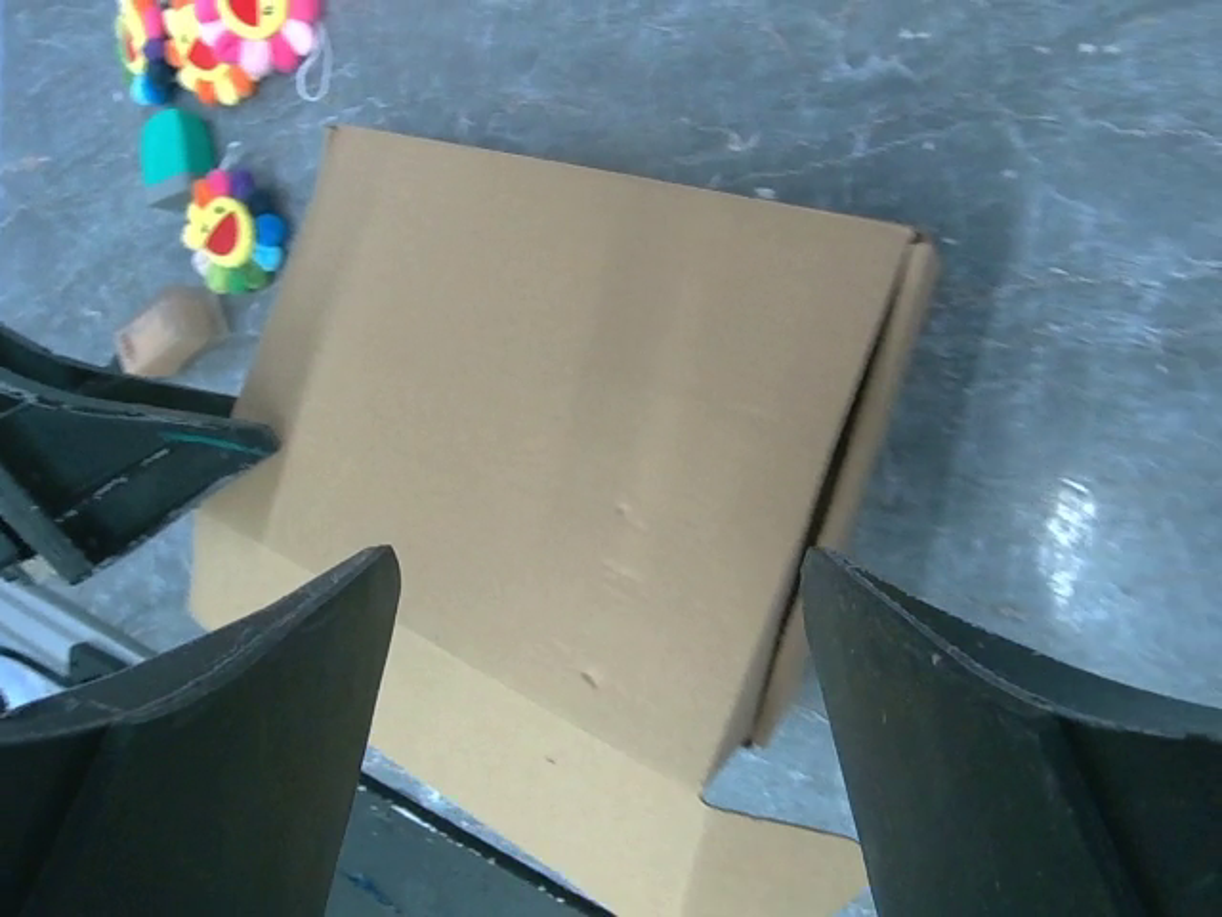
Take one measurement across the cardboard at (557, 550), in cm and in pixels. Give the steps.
Actual span ≈ 23.4 cm
Endpoints: (507, 838), (622, 177)
Span in the image = sqrt((622 - 507)^2 + (838 - 177)^2) = 671 px
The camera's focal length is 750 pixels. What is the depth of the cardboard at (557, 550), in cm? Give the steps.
Distance = focal length * actual span / span in the image = 750 * 23.4 / 671 = 26.2 cm
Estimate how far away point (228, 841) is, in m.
0.082
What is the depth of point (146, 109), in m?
0.479
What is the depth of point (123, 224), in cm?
50.1
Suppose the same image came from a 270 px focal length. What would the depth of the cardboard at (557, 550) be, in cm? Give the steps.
Distance = focal length * actual span / span in the image = 270 * 23.4 / 671 = 9.4 cm
